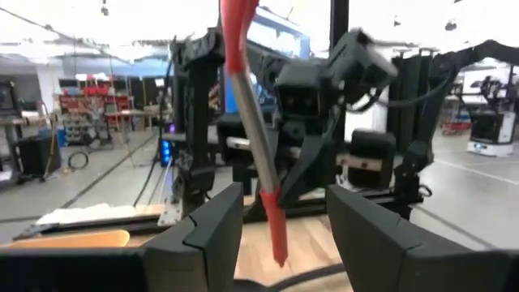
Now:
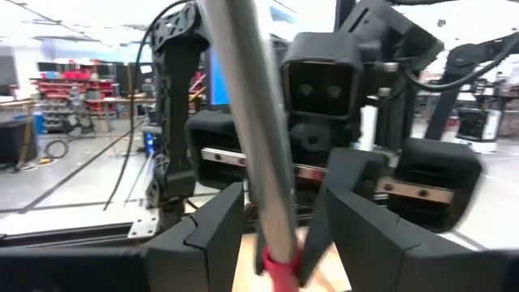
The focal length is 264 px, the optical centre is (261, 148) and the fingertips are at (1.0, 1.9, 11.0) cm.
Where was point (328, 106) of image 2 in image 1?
[306, 110]
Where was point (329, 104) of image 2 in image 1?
[307, 109]
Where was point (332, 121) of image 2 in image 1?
[308, 119]
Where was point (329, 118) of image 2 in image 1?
[306, 118]
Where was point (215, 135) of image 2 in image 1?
[236, 129]
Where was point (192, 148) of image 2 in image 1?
[218, 139]
